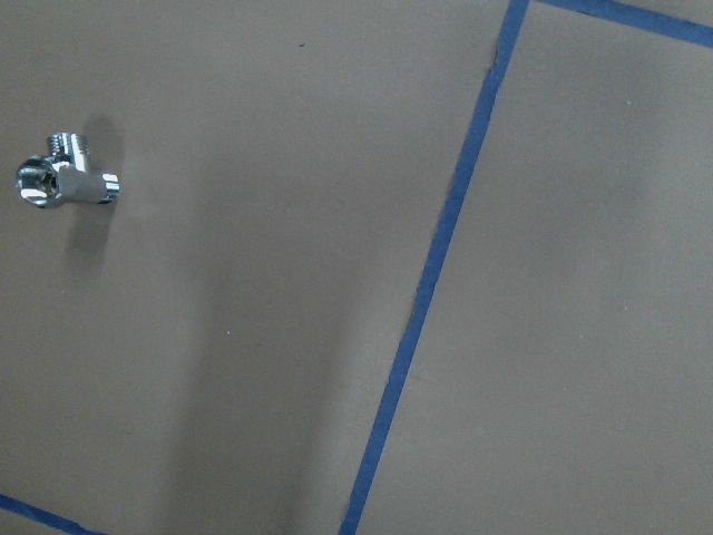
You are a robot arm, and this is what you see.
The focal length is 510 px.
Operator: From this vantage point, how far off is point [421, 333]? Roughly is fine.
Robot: 31 centimeters
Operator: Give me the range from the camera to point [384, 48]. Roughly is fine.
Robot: 29 centimeters
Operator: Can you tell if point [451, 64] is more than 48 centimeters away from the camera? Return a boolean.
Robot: false
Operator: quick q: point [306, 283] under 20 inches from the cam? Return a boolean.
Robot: true
